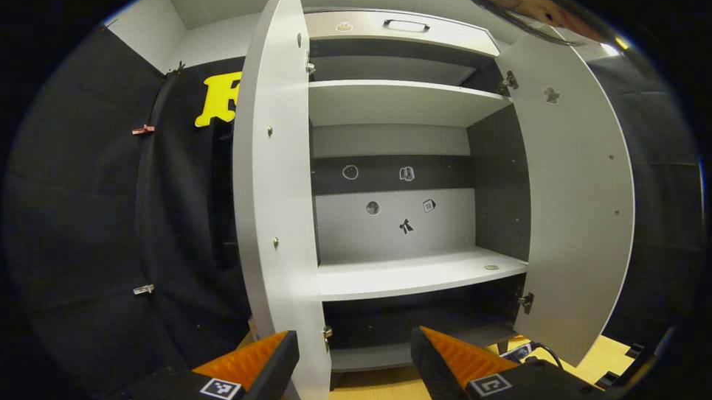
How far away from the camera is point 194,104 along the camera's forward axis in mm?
775

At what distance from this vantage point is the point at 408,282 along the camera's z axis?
43.3cm

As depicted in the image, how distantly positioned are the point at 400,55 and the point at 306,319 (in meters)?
0.685

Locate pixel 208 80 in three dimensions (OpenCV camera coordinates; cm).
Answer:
(-66.6, -65.2, 79.9)

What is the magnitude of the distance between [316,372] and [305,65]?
0.569 m

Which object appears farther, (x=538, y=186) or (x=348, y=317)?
(x=348, y=317)

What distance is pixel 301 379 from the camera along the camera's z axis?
0.546 ft

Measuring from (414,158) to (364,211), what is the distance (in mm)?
241

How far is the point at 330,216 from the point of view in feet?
2.220

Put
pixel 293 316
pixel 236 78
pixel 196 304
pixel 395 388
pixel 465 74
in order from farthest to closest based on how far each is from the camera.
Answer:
1. pixel 236 78
2. pixel 196 304
3. pixel 465 74
4. pixel 395 388
5. pixel 293 316

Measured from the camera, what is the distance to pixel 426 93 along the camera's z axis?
0.464 m

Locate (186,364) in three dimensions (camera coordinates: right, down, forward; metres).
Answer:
(-0.745, 0.785, 0.569)

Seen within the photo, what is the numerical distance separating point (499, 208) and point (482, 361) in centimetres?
58.6

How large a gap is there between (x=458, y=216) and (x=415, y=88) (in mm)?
458

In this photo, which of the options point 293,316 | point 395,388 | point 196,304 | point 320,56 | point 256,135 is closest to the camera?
point 256,135

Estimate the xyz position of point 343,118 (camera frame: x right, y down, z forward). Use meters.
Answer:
(-0.033, -0.255, 0.610)

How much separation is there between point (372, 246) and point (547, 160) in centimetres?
53.4

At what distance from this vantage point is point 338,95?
0.466 meters

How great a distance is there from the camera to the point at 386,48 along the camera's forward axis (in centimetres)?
47.6

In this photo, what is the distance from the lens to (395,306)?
2.090 ft

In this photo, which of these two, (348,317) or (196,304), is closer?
(348,317)

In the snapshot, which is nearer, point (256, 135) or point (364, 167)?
point (256, 135)

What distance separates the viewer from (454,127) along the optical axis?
2.304 ft
